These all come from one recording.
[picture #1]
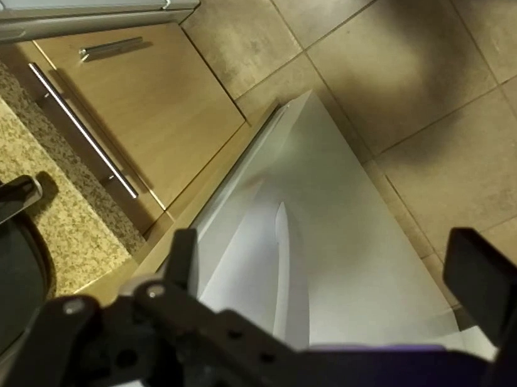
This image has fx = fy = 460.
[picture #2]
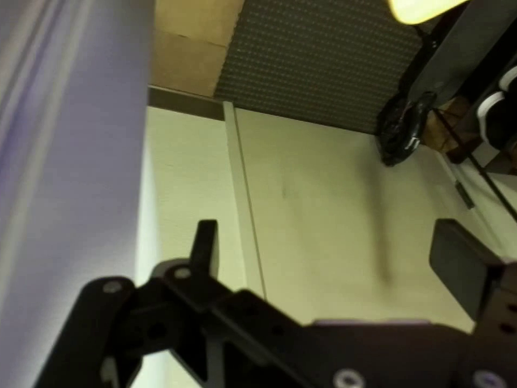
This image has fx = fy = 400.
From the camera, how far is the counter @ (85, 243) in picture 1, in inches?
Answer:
about 21.1 inches
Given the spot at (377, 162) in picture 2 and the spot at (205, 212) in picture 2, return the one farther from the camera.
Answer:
the spot at (377, 162) in picture 2
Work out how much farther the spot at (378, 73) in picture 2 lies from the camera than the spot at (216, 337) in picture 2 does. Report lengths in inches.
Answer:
about 51.0 inches
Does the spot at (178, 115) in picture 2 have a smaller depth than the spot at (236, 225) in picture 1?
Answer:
no
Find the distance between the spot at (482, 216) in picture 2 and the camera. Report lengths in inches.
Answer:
about 59.1 inches
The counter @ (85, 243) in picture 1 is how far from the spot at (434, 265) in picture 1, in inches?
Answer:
about 42.1 inches
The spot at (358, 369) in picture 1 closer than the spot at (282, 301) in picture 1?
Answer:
yes
